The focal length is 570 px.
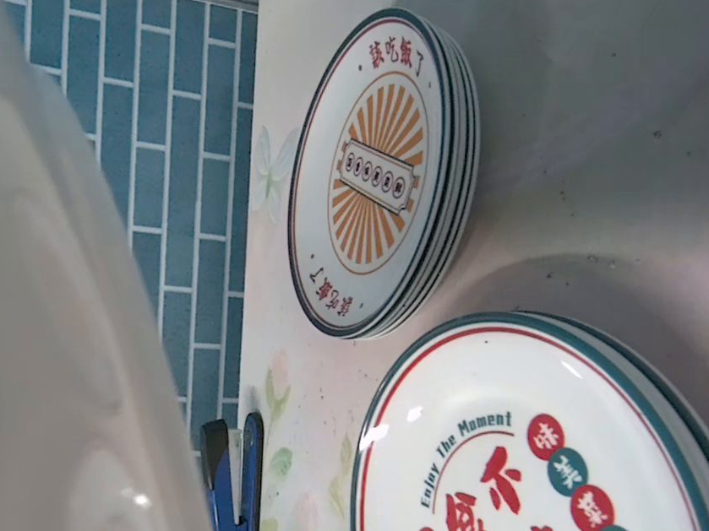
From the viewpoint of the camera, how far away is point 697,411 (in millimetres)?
241

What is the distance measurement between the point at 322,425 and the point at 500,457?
215 mm

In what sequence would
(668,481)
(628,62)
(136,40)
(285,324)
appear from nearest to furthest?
(668,481), (628,62), (285,324), (136,40)

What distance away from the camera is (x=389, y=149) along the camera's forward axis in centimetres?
37.7

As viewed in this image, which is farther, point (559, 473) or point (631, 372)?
point (559, 473)

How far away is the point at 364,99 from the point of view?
1.331 feet

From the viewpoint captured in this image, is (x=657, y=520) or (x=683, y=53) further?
(x=683, y=53)

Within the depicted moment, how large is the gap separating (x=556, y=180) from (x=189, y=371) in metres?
0.477

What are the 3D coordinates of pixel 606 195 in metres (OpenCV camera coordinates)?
(0.099, -0.024, 0.288)

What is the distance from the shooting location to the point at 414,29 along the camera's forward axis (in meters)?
0.351

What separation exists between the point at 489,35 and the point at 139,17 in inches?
18.78

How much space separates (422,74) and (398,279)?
0.104 m

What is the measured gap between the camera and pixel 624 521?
0.232 m

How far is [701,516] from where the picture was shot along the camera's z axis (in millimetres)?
203

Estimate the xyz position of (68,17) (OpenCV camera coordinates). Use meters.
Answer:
(-0.325, -0.265, 0.637)

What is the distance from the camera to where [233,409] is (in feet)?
2.233

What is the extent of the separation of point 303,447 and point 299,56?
13.36 inches

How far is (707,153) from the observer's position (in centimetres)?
25.7

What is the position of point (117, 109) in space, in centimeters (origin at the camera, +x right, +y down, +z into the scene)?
(-27.6, -17.2, 65.5)

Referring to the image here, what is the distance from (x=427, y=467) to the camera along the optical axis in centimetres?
29.7

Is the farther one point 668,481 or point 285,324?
point 285,324

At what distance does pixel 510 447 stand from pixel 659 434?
6.6cm

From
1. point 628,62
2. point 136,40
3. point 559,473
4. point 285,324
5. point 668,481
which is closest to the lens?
point 668,481
